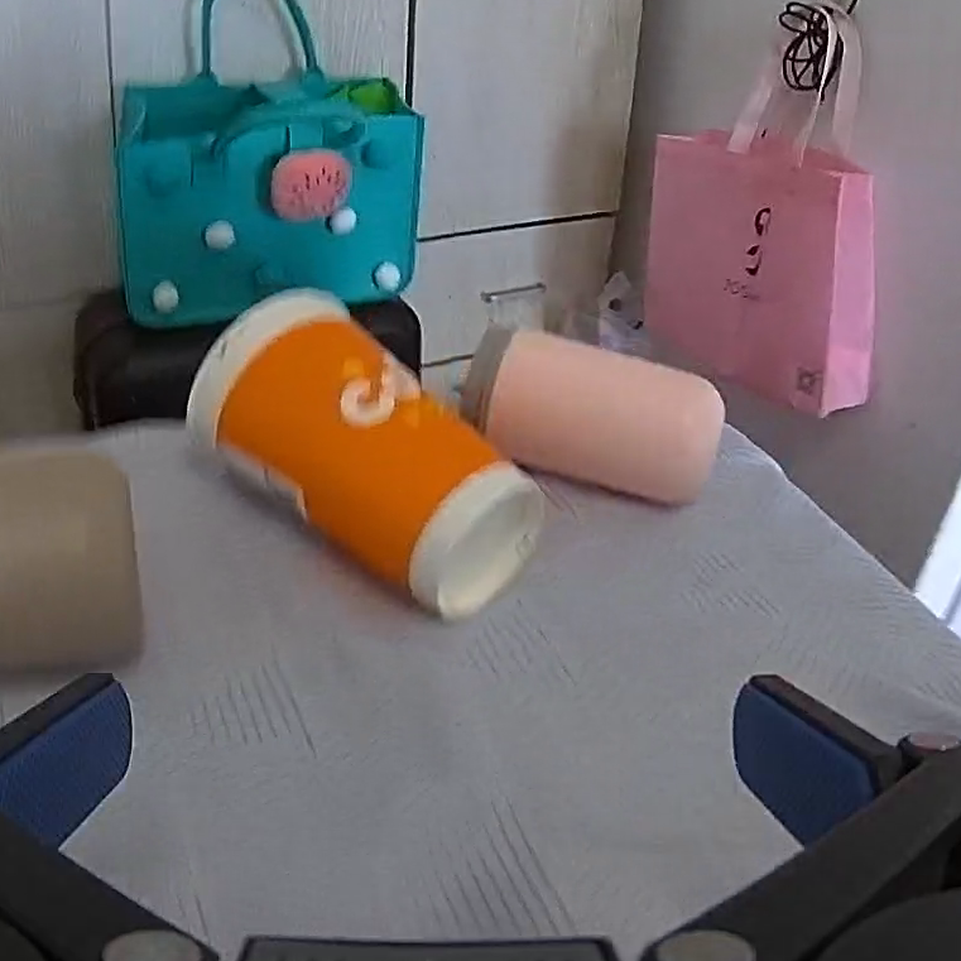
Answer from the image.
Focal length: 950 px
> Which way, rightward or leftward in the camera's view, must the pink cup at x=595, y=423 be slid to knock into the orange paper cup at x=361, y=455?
leftward
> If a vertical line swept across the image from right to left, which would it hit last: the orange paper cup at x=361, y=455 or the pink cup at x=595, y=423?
the orange paper cup
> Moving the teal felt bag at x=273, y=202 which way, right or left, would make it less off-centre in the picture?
right
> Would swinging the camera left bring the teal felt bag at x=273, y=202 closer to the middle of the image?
yes
